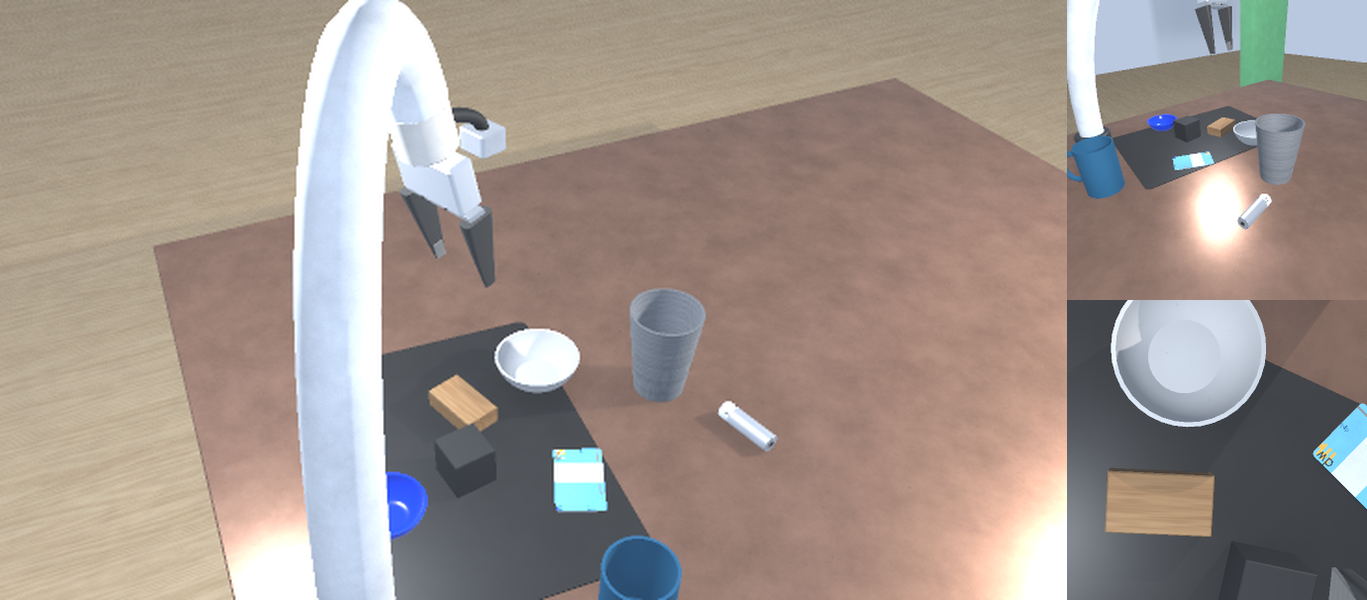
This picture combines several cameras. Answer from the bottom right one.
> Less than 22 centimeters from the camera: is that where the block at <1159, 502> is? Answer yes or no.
No.
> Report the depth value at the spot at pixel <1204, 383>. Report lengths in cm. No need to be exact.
32 centimeters.
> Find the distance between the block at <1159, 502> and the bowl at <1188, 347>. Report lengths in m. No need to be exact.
0.11 meters.
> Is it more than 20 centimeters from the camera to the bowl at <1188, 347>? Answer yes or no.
Yes.
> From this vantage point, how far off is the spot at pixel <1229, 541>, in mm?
330 millimeters.
